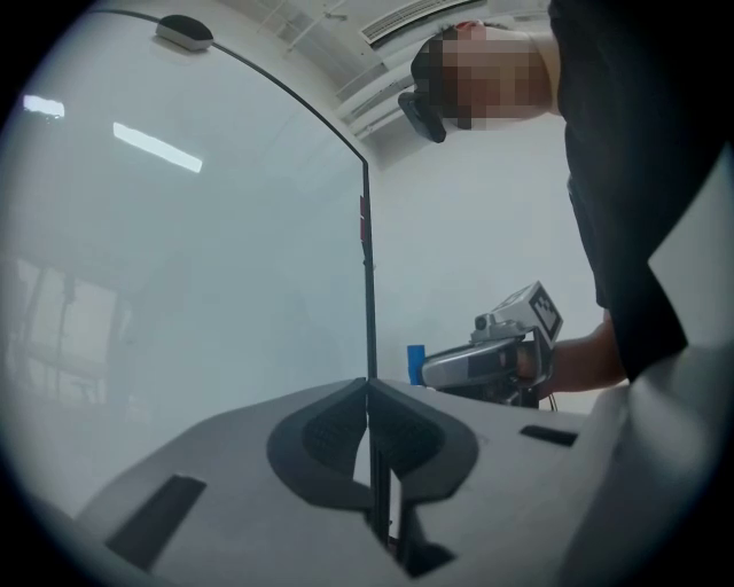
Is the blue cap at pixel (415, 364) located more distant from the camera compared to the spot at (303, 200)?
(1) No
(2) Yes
(1) No
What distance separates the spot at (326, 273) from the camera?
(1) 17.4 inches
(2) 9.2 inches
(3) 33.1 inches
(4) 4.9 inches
(2) 9.2 inches
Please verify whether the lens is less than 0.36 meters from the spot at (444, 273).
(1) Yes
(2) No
(2) No
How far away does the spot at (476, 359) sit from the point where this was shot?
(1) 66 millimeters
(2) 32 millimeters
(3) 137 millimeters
(3) 137 millimeters
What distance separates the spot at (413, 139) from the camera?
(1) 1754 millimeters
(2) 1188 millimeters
(2) 1188 millimeters
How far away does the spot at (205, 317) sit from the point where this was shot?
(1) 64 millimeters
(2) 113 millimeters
(2) 113 millimeters
